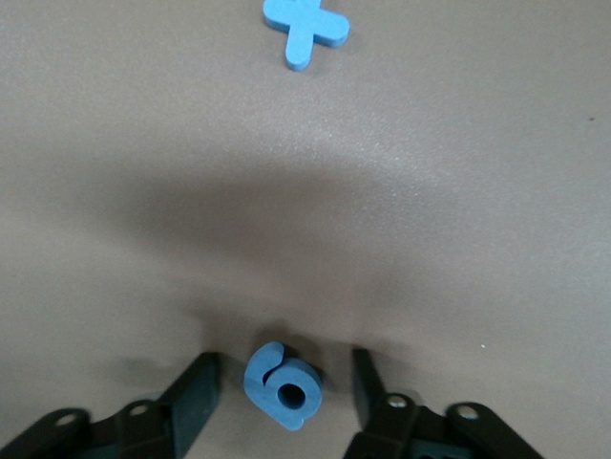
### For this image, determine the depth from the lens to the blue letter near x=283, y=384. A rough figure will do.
0.15 m

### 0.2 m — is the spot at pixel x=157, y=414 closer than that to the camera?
yes

